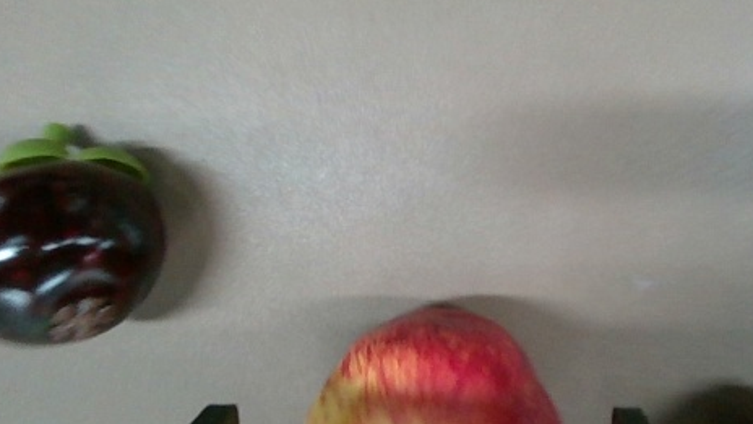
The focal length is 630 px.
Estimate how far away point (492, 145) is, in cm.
20.9
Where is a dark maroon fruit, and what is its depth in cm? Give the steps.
Position in the image: (54, 244)
Edges: (52, 160), (52, 341)
Size in the image = 341 - 160 = 181 px
True size ≈ 5.3 cm
Distance from the camera = focal length * true size / size in the image = 630 * 5.3 / 181 = 18.4 cm
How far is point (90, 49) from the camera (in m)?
0.220
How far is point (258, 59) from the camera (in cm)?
21.4
